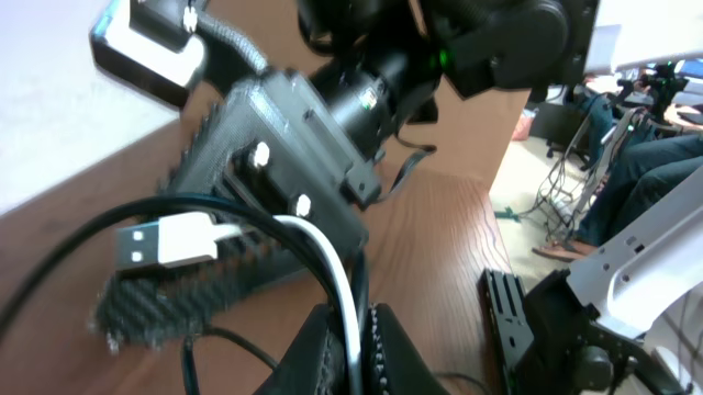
How much distance separates the camera from pixel (397, 92)? Tell me briefly.
The camera sees pixel (397, 92) at a depth of 19.5 centimetres.
Is pixel (392, 225) or pixel (431, 136) the nearer one? Tell me briefly.
Between pixel (431, 136) and pixel (392, 225), the nearer to the camera turns out to be pixel (392, 225).
What distance separates pixel (377, 63) from pixel (632, 200)? Tell me briefly.
The estimated distance from pixel (632, 200) to pixel (377, 63) is 192.1 centimetres.
What distance is pixel (377, 63) from the camera at? Tell me briefly.
The estimated depth of pixel (377, 63) from the camera is 19.4 centimetres.
What depth does the camera see pixel (345, 64) at? Tell me briefly.
The camera is separated from pixel (345, 64) by 19.5 centimetres.
Is pixel (568, 124) located more distant from the camera compared to pixel (632, 200)?
Yes
